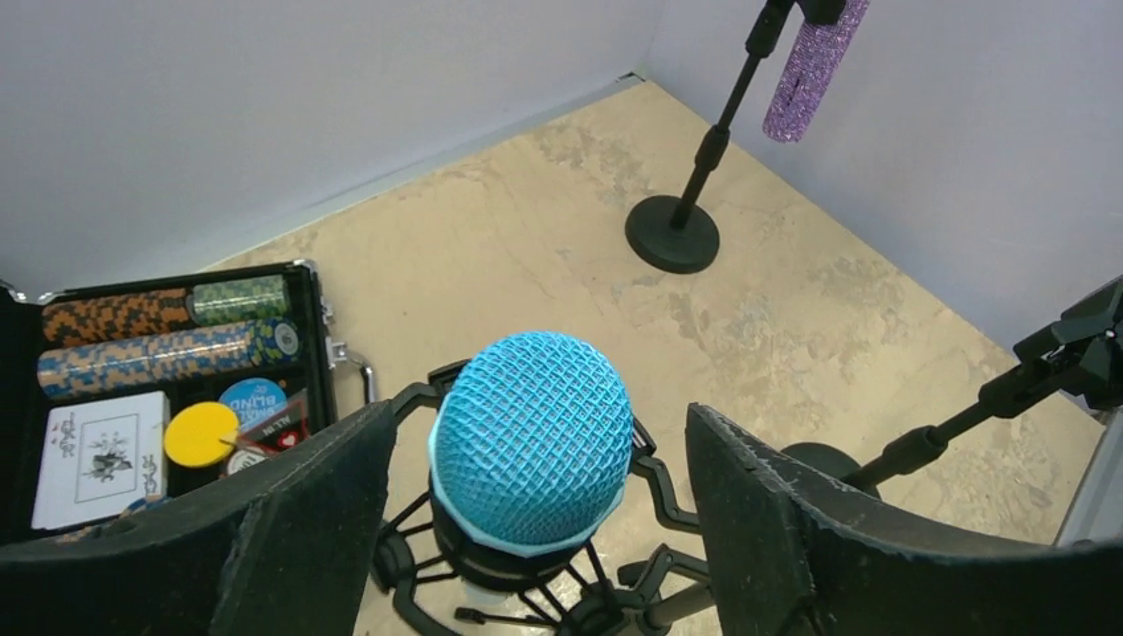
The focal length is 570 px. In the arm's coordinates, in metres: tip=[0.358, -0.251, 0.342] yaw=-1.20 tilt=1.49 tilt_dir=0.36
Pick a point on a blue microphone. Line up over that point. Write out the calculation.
Blue microphone: pixel (531, 429)
Where the gripper would land: (539, 416)
Gap right in the picture ≈ -0.004 m
Gap up in the picture ≈ -0.017 m
Picture right, in the arm's axes = (cos(yaw), sin(yaw)) = (cos(-1.20), sin(-1.20)) = (0.362, -0.932)
Picture up, in the arm's axes = (-sin(yaw), cos(yaw)) = (0.932, 0.362)
Move = gap right × picture right + gap up × picture up = -0.004 × (0.362, -0.932) + (-0.017) × (0.932, 0.362) = (-0.017, -0.002) m
Goal = tip + move = (0.358, -0.251) + (-0.017, -0.002) = (0.341, -0.253) m
Distance to move = √((-0.017)² + (-0.002)²) = 0.017 m
Already lined up (within 0.02 m)? 0.017 < 0.02, so yes
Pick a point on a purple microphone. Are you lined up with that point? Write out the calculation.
Purple microphone: pixel (824, 39)
Where the gripper would land: (539, 416)
Gap right in the picture ≈ 0.207 m
Gap up in the picture ≈ 0.354 m
Picture right, in the arm's axes = (cos(yaw), sin(yaw)) = (cos(-1.20), sin(-1.20)) = (0.362, -0.932)
Picture up, in the arm's axes = (-sin(yaw), cos(yaw)) = (0.932, 0.362)
Move = gap right × picture right + gap up × picture up = 0.207 × (0.362, -0.932) + 0.354 × (0.932, 0.362) = (0.405, -0.065) m
Goal = tip + move = (0.358, -0.251) + (0.405, -0.065) = (0.763, -0.316) m
Distance to move = √(0.405² + (-0.065)²) = 0.410 m
Lined up (within 0.02 m)? 0.410 ≥ 0.02, so no
